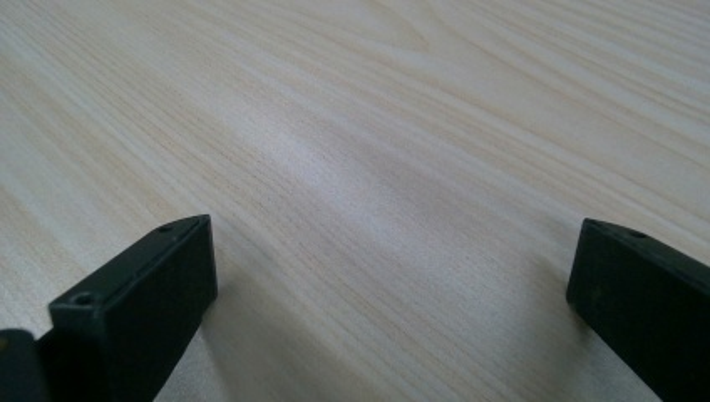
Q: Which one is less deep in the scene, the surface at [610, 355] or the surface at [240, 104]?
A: The surface at [610, 355]
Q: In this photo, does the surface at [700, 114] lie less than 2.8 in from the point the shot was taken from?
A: Nope
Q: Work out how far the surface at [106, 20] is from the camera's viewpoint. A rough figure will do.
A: Around 6 in
